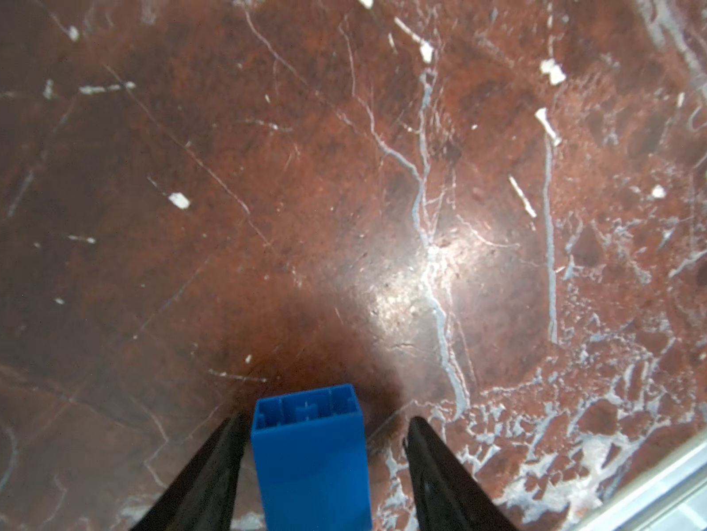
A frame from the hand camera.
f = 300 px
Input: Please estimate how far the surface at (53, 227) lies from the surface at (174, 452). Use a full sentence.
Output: The surface at (53, 227) and the surface at (174, 452) sit about 7.3 cm from each other.
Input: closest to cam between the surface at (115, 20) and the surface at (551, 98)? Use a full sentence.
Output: Measured from the camera, the closer of the surface at (115, 20) and the surface at (551, 98) is the surface at (115, 20).
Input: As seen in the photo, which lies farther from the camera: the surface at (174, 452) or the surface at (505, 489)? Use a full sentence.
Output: Of the surface at (174, 452) and the surface at (505, 489), the one farther from the camera is the surface at (505, 489).
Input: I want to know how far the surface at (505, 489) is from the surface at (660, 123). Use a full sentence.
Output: The estimated distance from the surface at (660, 123) to the surface at (505, 489) is 13.1 cm.
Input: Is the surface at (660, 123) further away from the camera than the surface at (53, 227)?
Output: Yes
